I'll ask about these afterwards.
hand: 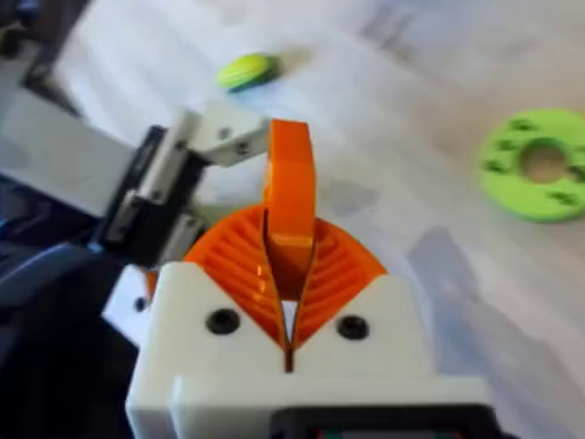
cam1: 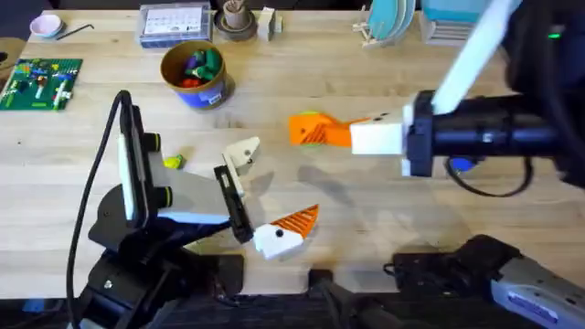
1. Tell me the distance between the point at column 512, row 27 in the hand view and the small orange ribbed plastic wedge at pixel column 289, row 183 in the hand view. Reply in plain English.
In the real scene, the point at column 512, row 27 in the hand view and the small orange ribbed plastic wedge at pixel column 289, row 183 in the hand view are separated by 33.6 cm, point to point.
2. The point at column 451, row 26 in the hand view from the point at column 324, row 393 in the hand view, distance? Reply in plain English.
The straight-line distance between the point at column 451, row 26 in the hand view and the point at column 324, row 393 in the hand view is 42.4 cm.
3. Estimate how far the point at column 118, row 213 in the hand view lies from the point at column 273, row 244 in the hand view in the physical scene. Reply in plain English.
Taking depth into account, the point at column 273, row 244 in the hand view and the point at column 118, row 213 in the hand view are 16.9 cm apart.
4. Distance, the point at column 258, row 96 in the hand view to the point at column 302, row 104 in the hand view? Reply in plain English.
The vector from the point at column 258, row 96 in the hand view to the point at column 302, row 104 in the hand view has a length of 7.0 cm.
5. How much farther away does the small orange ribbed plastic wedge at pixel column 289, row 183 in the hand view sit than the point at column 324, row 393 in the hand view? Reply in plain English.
The depth of the small orange ribbed plastic wedge at pixel column 289, row 183 in the hand view exceeds that of the point at column 324, row 393 in the hand view by 7.2 cm.
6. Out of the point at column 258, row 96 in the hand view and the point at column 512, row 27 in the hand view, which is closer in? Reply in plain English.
Weighing the point at column 258, row 96 in the hand view against the point at column 512, row 27 in the hand view for camera distance, the nearer is the point at column 512, row 27 in the hand view.
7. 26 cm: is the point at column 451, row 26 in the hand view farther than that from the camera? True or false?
true
